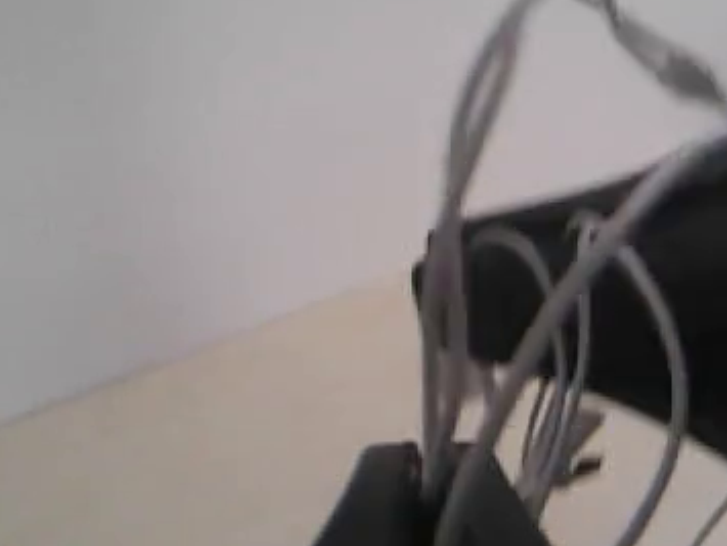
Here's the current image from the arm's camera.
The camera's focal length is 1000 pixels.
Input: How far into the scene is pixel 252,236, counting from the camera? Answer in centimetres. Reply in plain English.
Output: Depth: 66.7 cm.
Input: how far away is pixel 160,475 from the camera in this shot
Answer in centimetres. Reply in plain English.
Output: Around 60.3 cm.
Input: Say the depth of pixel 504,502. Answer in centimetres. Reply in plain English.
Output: Somewhere near 9.9 cm.
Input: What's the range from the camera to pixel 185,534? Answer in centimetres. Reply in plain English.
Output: Close to 56.7 cm.
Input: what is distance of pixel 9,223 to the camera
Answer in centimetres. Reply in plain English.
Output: I'd say 55.5 cm.
